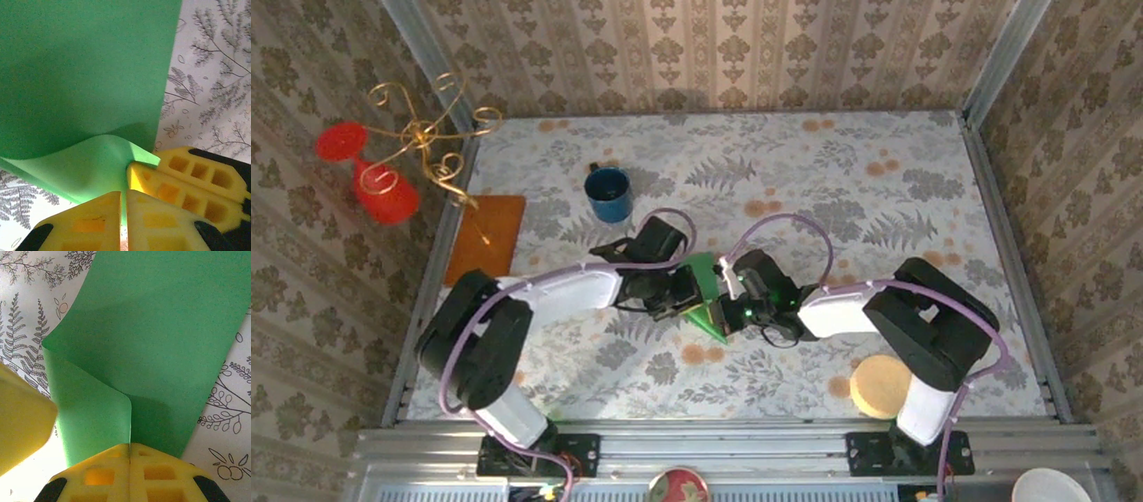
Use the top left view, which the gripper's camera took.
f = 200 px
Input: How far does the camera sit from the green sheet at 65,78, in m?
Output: ~0.093 meters
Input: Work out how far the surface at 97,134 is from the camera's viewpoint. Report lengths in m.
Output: ~0.113 meters
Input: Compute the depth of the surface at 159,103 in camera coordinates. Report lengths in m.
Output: ~0.130 meters
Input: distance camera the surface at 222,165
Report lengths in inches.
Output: ~4.5 inches
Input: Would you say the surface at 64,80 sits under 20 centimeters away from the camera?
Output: yes
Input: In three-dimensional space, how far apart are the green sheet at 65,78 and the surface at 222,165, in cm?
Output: ~9.6 centimeters
